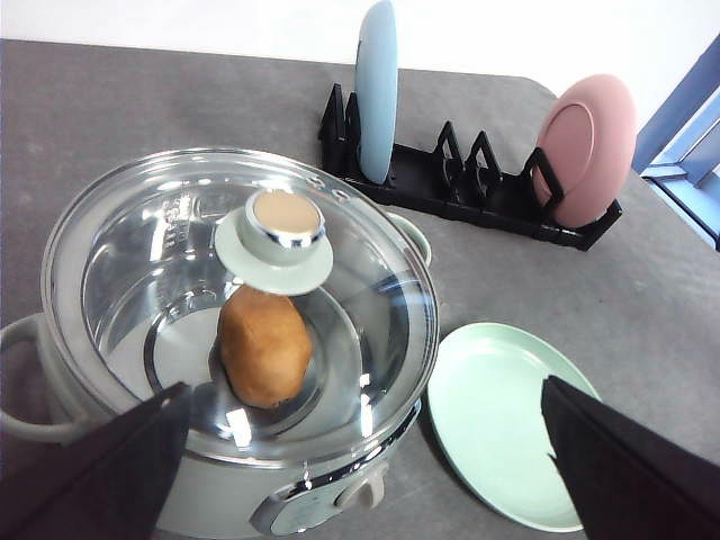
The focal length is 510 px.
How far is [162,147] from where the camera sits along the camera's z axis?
0.577 meters

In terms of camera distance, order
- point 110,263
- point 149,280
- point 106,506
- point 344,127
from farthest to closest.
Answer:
point 344,127 → point 149,280 → point 110,263 → point 106,506

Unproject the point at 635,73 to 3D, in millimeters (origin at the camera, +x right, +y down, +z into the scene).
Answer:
(667, -502, 1317)

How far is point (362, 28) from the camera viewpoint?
0.551 metres

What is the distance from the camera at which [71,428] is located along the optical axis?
249 millimetres

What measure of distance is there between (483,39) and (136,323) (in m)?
0.864

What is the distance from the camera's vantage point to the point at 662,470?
0.083 m

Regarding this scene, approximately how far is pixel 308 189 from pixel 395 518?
26.5cm

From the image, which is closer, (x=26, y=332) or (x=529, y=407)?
(x=26, y=332)

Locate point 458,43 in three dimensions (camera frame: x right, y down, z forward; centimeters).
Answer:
(15.7, -42.3, 96.1)

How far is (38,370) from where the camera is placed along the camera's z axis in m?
0.377

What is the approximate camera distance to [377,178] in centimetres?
61.1

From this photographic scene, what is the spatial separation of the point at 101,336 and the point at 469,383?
337 millimetres

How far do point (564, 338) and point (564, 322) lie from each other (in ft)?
0.087

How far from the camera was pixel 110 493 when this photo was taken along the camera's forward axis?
90 millimetres

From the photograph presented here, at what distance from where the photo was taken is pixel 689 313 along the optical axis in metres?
0.748

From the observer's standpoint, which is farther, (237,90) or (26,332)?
(237,90)

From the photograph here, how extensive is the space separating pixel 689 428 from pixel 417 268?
1.390ft

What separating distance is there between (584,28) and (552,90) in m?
0.155

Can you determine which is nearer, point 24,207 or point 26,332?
point 26,332

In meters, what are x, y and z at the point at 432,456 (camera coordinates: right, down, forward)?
(0.051, 0.164, 0.449)

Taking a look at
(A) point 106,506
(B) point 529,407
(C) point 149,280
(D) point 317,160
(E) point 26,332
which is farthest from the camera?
(D) point 317,160

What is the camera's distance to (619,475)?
0.303 feet
